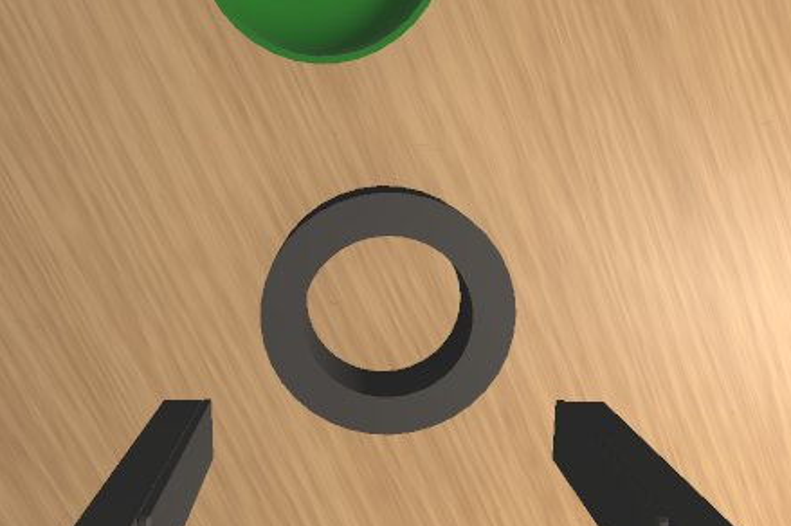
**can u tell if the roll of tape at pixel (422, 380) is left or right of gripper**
Should be right.

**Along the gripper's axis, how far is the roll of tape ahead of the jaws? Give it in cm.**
Looks like 10.6 centimetres.

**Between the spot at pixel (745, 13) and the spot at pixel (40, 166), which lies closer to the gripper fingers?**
The answer is the spot at pixel (40, 166).

